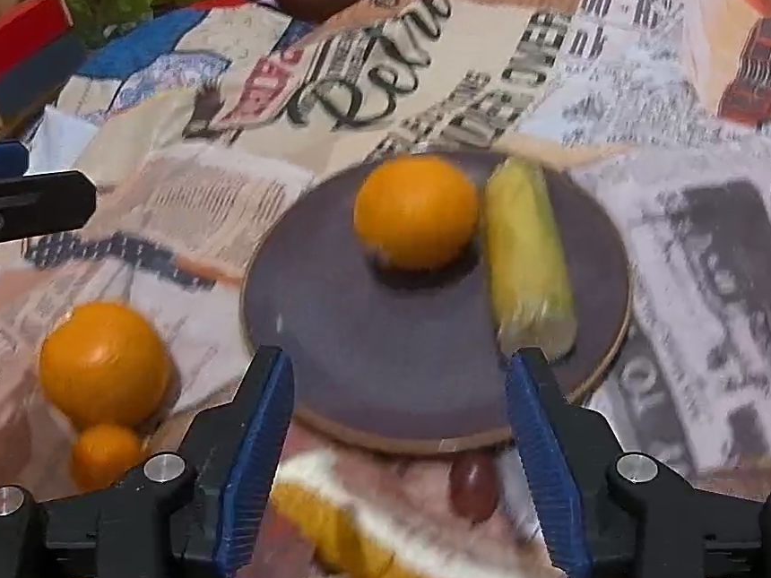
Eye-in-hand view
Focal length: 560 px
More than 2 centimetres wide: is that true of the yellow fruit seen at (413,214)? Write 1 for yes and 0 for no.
1
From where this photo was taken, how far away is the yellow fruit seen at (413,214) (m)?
0.261 metres.
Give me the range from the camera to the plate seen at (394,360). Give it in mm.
250 millimetres.
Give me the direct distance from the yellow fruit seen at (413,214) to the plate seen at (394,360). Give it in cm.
6.9 centimetres.
